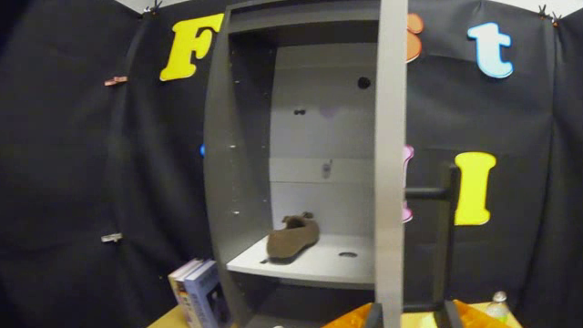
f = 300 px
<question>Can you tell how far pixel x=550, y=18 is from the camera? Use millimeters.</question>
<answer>Looks like 835 millimeters.</answer>
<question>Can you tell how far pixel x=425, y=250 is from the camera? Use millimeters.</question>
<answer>Looks like 984 millimeters.</answer>
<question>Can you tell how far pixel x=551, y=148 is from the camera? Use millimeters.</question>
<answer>Looks like 868 millimeters.</answer>
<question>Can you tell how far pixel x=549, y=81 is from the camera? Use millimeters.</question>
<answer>Looks like 861 millimeters.</answer>
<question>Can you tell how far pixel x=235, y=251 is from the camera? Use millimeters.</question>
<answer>Looks like 671 millimeters.</answer>
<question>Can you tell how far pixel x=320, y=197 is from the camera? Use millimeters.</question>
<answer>Looks like 825 millimeters.</answer>
